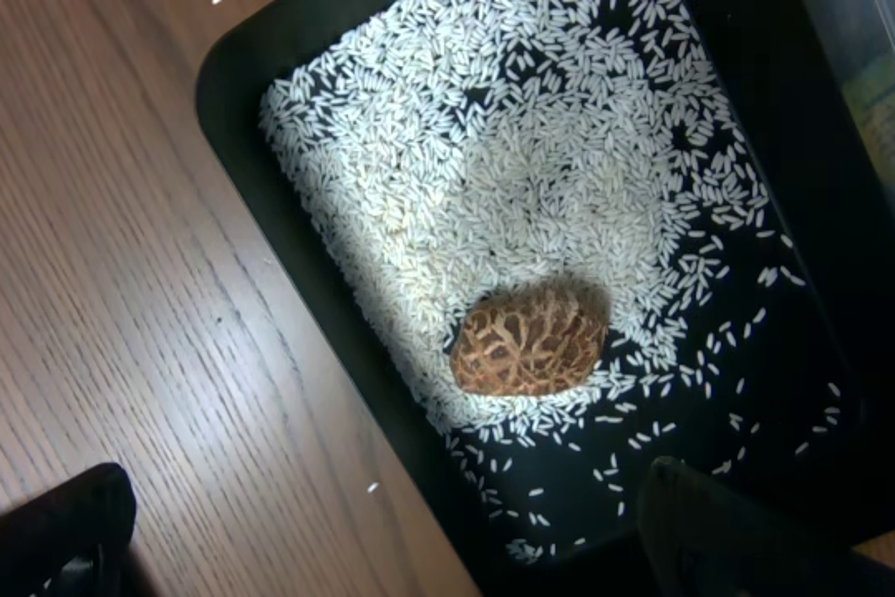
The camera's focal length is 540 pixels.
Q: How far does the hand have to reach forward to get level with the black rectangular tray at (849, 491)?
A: 94 mm
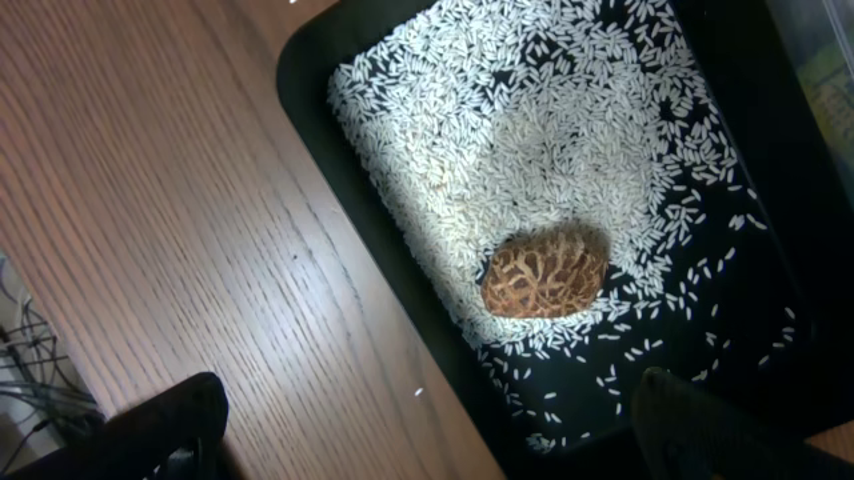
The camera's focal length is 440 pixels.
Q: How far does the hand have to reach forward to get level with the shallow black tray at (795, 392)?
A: 96 mm
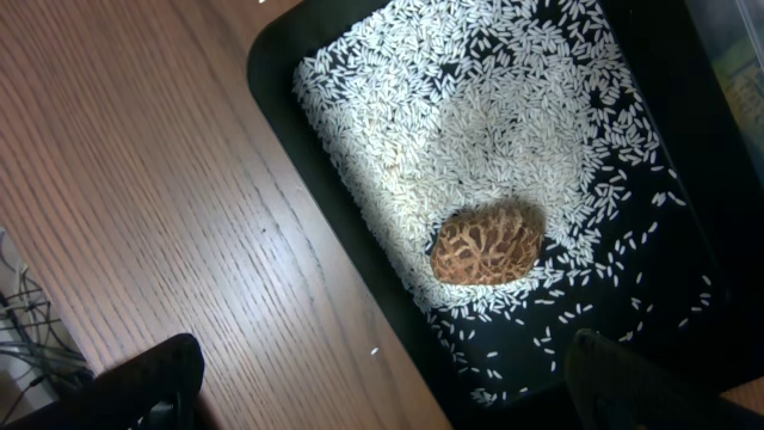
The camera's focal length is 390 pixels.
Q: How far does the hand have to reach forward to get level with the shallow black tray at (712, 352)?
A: 95 mm
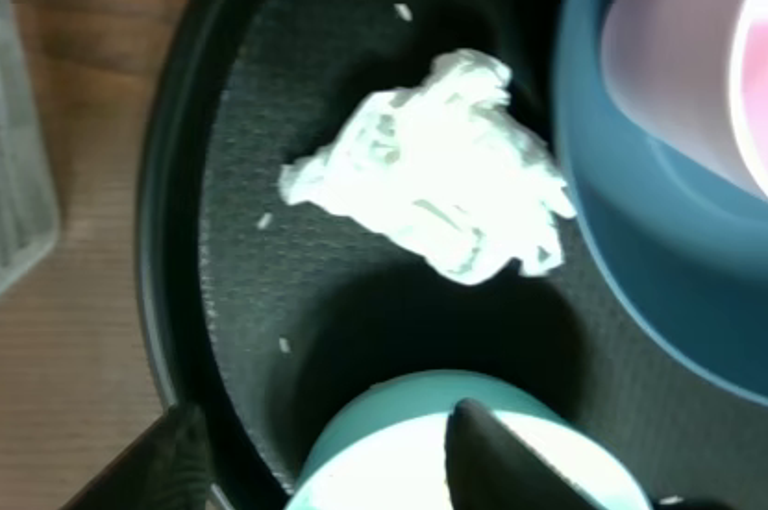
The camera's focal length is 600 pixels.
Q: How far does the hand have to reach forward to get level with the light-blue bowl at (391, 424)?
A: 59 mm
